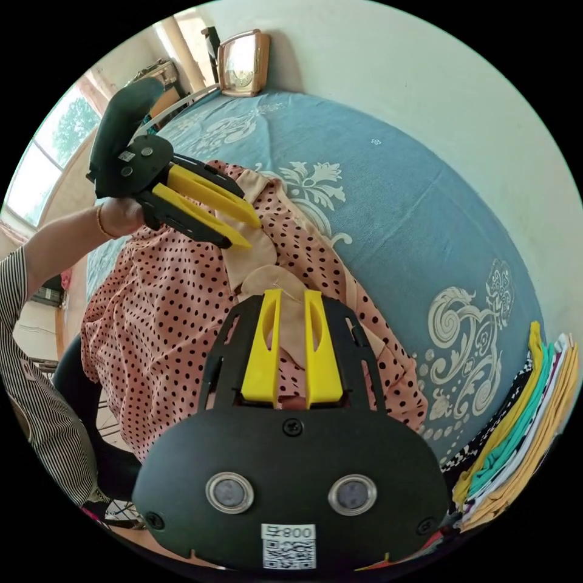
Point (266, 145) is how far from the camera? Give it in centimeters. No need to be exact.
30
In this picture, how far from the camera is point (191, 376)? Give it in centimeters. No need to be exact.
21
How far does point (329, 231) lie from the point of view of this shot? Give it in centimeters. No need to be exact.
24
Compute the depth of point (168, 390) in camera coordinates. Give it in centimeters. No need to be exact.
20
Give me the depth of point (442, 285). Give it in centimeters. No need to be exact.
20
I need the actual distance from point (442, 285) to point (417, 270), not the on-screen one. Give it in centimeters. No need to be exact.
5
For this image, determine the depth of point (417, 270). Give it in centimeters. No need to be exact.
21
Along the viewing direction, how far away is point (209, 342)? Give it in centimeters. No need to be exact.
22
